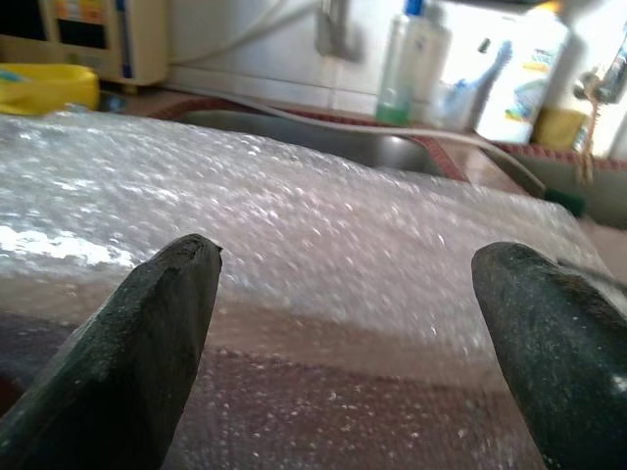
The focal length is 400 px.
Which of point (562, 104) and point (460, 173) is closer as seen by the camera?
point (460, 173)

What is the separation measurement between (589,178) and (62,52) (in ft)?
2.92

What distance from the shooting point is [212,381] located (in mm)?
291

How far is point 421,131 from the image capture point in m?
0.65

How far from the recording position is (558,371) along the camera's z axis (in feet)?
0.22

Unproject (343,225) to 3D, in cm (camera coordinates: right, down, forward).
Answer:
(2.0, -0.1, 26.6)

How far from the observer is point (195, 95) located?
688 mm

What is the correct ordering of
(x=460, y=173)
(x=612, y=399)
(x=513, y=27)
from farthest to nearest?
(x=513, y=27) > (x=460, y=173) > (x=612, y=399)

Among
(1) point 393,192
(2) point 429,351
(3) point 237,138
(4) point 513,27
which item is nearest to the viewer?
(2) point 429,351

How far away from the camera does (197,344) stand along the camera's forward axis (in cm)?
8.4

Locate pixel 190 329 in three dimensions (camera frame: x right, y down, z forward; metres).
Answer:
(-0.026, 0.021, 0.080)

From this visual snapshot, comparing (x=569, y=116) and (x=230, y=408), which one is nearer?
(x=230, y=408)

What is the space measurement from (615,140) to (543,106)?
13.4cm

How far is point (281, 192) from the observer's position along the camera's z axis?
0.933 ft

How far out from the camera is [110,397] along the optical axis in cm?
5.5

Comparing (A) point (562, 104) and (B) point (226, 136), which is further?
(A) point (562, 104)

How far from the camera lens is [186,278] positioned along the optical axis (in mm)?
79

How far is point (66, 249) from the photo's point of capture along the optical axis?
234 millimetres

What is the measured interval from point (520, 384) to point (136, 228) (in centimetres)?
22.7

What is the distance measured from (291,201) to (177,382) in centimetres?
20.9

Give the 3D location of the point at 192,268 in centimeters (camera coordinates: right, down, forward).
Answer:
(-2.6, 0.9, 8.3)

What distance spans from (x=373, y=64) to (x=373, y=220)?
1.764ft

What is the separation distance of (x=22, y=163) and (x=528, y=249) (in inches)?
13.03
